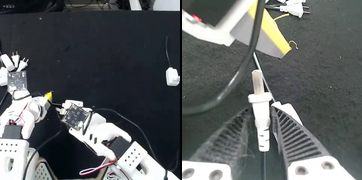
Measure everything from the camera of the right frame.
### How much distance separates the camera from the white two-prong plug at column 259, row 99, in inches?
Close to 4.7 in.

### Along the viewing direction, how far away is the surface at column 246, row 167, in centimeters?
The depth is 17.1 cm.

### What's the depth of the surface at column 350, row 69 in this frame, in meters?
Looks like 0.264 m.

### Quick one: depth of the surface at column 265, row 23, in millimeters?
The camera is 102 mm from the surface at column 265, row 23.

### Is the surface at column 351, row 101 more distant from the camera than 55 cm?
No.

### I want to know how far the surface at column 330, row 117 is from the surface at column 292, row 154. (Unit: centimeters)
About 14.8 cm.

